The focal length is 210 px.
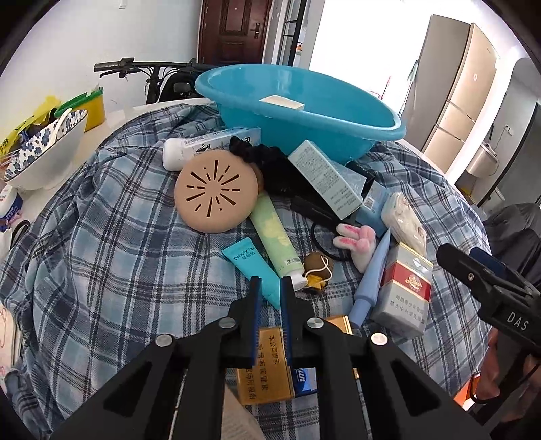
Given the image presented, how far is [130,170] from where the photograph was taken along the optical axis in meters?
0.192

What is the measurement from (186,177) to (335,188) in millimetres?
142

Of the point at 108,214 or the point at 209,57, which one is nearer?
the point at 108,214

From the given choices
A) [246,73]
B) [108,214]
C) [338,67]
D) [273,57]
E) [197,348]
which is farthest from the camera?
[273,57]

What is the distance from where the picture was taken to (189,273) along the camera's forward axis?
15.5 cm

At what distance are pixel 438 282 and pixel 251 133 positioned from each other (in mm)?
293

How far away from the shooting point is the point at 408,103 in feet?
4.272

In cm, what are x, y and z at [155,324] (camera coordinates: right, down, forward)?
(-9.1, 7.6, 13.4)

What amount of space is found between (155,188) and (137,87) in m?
1.382

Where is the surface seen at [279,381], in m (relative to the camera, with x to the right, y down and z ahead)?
(0.006, 0.098, 0.106)

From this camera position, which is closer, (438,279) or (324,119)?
(324,119)

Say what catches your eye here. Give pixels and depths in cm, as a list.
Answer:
- gold cigarette pack (267,375): 10.8 cm
- green tube (273,233): 18.5 cm
- teal tube (252,267): 16.7 cm

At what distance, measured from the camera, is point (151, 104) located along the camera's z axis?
15.87 inches

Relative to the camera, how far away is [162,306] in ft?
0.472

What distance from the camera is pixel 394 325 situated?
0.145 m

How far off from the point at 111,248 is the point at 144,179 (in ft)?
0.309

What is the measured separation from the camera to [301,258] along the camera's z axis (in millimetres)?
193

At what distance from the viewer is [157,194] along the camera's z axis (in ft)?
0.675
